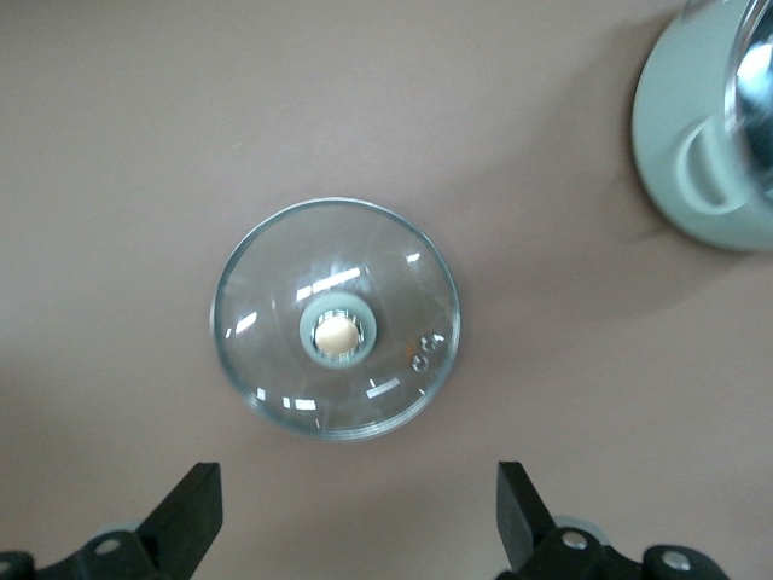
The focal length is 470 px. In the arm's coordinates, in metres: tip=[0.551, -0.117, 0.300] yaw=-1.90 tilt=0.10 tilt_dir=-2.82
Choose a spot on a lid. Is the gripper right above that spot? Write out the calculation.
Lid: at (336, 317)
Where the gripper would land: (360, 313)
Error right in the picture ≈ -0.022 m
Error up in the picture ≈ 0.001 m
Picture right, in the arm's axes = (cos(yaw), sin(yaw)) = (cos(-1.90), sin(-1.90)) = (-0.323, -0.946)
Picture up, in the arm's axes = (-sin(yaw), cos(yaw)) = (0.946, -0.323)
Move = error right × picture right + error up × picture up = -0.022 × (-0.323, -0.946) + 0.001 × (0.946, -0.323) = (0.008, 0.020) m
Target = tip + move = (0.551, -0.117) + (0.008, 0.020) = (0.559, -0.097) m
Length of the move = √(0.008² + 0.020²) = 0.022 m
Lined up (within 0.02 m)? 0.022 ≥ 0.02, so no
